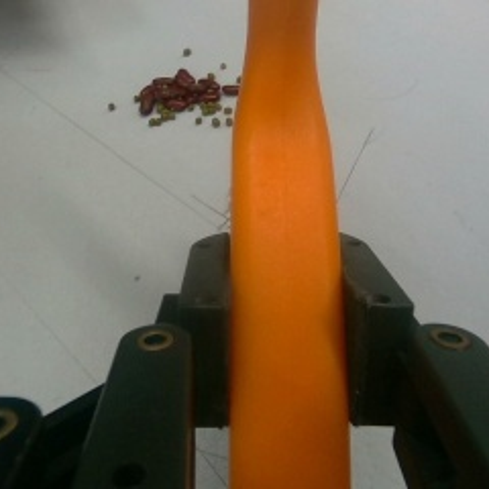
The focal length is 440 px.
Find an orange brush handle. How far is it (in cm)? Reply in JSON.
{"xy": [288, 373], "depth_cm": 7.9}
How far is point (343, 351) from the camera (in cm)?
8.2
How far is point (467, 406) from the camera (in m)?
0.056
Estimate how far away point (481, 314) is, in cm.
19.5
